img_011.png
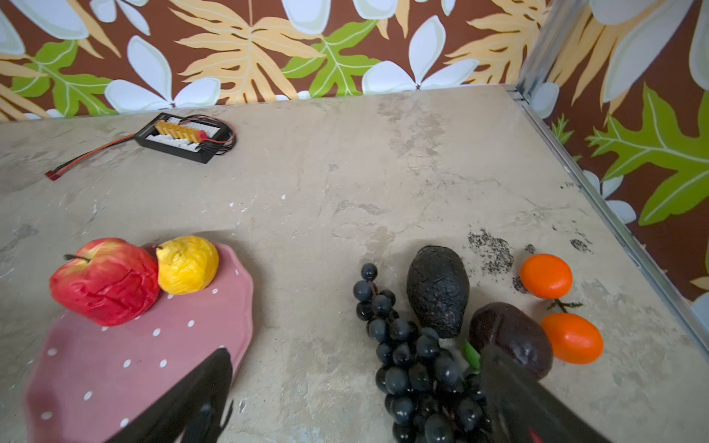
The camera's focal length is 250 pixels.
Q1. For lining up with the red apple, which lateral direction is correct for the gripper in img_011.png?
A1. left

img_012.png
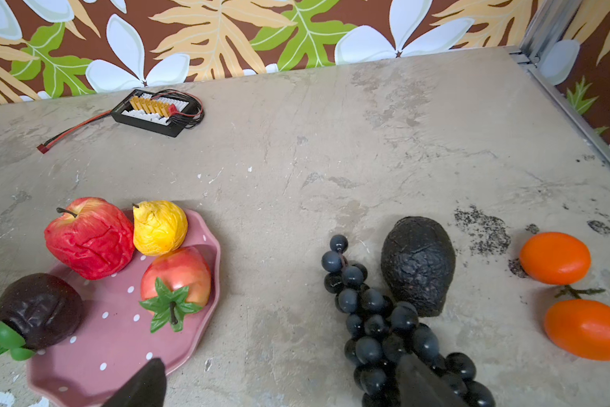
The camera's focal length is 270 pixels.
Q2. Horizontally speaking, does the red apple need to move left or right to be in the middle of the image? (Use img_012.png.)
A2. right

